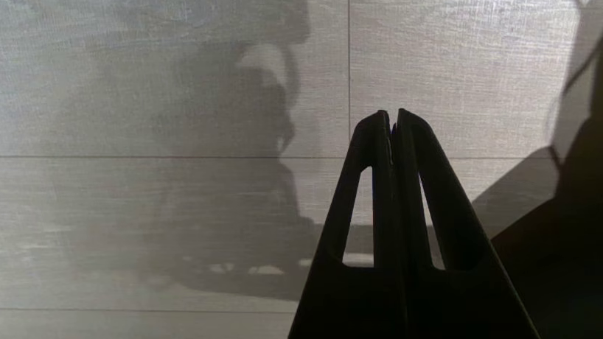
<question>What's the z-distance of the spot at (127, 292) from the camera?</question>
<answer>Roughly 57.9 cm from the viewpoint.</answer>
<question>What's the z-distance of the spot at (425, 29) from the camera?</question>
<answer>Roughly 40.0 cm from the viewpoint.</answer>
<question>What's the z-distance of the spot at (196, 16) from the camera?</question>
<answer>Roughly 42.0 cm from the viewpoint.</answer>
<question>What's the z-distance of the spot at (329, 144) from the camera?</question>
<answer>Roughly 45.9 cm from the viewpoint.</answer>
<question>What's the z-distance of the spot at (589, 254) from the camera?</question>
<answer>Roughly 47.9 cm from the viewpoint.</answer>
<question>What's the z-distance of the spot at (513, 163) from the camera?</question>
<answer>Roughly 44.6 cm from the viewpoint.</answer>
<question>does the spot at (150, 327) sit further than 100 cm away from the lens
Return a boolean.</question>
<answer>false</answer>
